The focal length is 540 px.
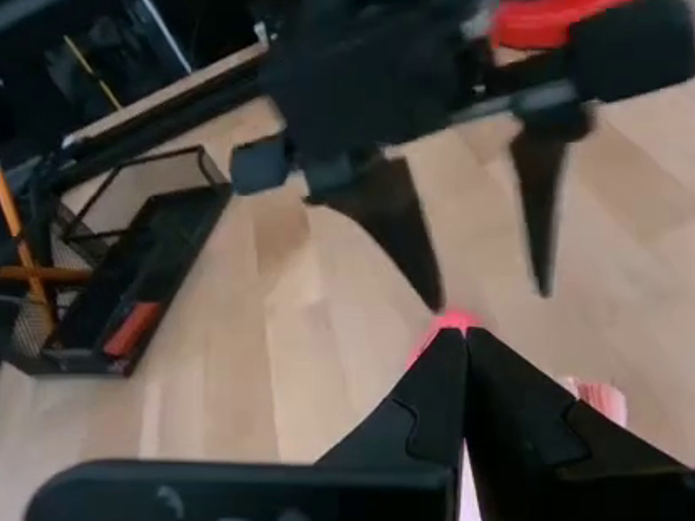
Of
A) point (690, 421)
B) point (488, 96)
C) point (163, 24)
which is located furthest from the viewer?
point (163, 24)

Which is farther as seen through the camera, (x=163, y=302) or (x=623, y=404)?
(x=163, y=302)

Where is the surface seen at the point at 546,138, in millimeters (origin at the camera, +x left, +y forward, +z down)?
(-71, 188, -44)

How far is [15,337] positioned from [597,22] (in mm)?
417

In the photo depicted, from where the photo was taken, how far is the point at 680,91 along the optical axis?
1.206ft

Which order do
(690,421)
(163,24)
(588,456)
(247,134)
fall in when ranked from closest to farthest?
(588,456) → (690,421) → (247,134) → (163,24)

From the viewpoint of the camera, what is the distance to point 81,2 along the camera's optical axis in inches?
33.37

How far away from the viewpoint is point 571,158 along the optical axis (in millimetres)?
366

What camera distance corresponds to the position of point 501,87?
7.77 inches

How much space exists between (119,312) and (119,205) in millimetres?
168

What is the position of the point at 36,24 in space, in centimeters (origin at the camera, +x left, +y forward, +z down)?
(46.9, 86.0, -35.8)

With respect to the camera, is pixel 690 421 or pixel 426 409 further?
pixel 690 421

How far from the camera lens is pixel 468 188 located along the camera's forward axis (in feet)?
1.277

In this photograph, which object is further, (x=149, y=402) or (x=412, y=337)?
(x=149, y=402)

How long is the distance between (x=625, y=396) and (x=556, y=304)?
0.214 ft

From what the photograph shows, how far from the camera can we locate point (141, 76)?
235.9 cm

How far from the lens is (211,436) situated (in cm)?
33.3

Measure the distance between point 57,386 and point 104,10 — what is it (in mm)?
660

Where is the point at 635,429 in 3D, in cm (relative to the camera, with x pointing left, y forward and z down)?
(-13.0, 23.2, 7.7)

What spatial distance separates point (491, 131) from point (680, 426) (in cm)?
26.7

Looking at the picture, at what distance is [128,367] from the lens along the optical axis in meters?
0.401

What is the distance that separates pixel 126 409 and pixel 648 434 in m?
0.322

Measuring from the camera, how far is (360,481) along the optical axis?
0.114 ft
